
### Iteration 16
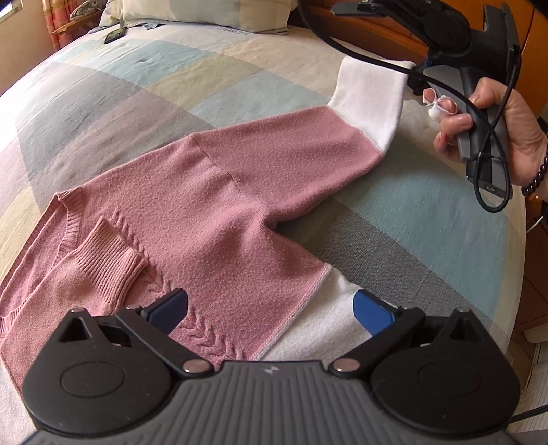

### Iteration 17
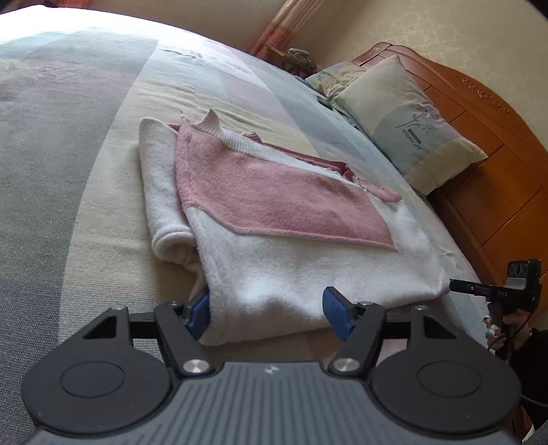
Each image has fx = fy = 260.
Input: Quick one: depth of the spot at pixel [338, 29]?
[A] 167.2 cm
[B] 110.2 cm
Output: A
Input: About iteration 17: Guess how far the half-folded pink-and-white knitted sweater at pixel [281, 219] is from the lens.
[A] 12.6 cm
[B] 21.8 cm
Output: B
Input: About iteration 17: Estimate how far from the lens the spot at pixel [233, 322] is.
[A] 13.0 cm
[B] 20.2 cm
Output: A
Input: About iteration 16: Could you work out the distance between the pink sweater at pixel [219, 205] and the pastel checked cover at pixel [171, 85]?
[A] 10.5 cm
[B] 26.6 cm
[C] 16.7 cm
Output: B
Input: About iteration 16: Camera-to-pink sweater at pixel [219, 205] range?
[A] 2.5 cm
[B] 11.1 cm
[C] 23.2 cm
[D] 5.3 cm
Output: C
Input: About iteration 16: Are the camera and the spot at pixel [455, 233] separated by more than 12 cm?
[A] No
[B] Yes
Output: B
